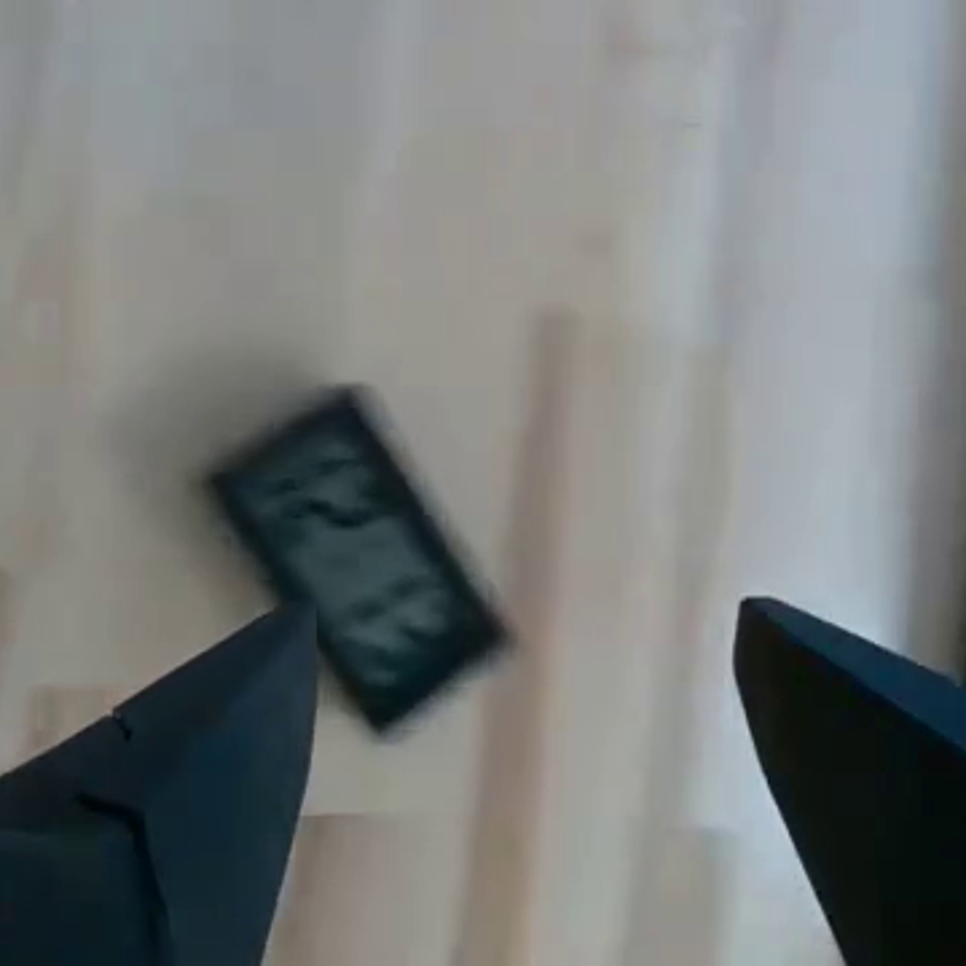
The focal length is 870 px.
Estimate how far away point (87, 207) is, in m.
0.156
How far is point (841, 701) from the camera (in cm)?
8.2
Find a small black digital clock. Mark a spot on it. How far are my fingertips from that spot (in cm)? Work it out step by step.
Where the fingertips would meet: pixel (548, 632), depth ≈ 10.9 cm
Small black digital clock: pixel (317, 497), depth ≈ 16.0 cm
Forward = object depth - fingertip depth = 16.0 - 10.9 = 5.1 cm
Right of the fingertips ≈ -3.7 cm
Down from the fingertips ≈ -1.6 cm
Distance = √(forward² + right² + down²) = √(5.1² + (-3.7)² + (-1.6)²) = 6.5 cm
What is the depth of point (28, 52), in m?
0.151
